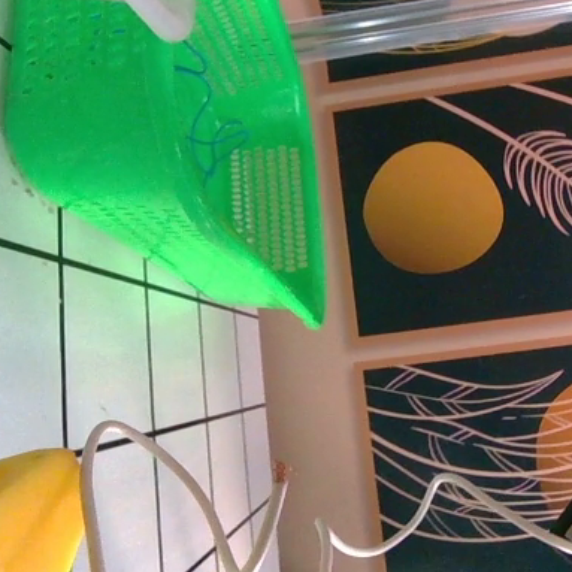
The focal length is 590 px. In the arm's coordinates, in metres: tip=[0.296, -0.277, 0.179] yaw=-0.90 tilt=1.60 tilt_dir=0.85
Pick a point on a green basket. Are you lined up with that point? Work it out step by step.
Green basket: pixel (172, 145)
Going straight down, the gripper lands: left of the picture
Error right in the picture ≈ -0.050 m (as if seen from straight overhead; perspective puts the point's pixel right of the landing spot)
Error up in the picture ≈ 0.154 m
Picture right, in the arm's axes = (cos(yaw), sin(yaw)) = (cos(-0.90), sin(-0.90)) = (0.622, -0.783)
Picture up, in the arm's axes = (-sin(yaw), cos(yaw)) = (0.783, 0.622)
Move = error right × picture right + error up × picture up = -0.050 × (0.622, -0.783) + 0.154 × (0.783, 0.622) = (0.089, 0.135) m
New position = tip + move = (0.296, -0.277) + (0.089, 0.135) = (0.385, -0.142) m
Length of the move = √(0.089² + 0.135²) = 0.162 m
Lined up (within 0.02 m)? 0.162 ≥ 0.02, so no
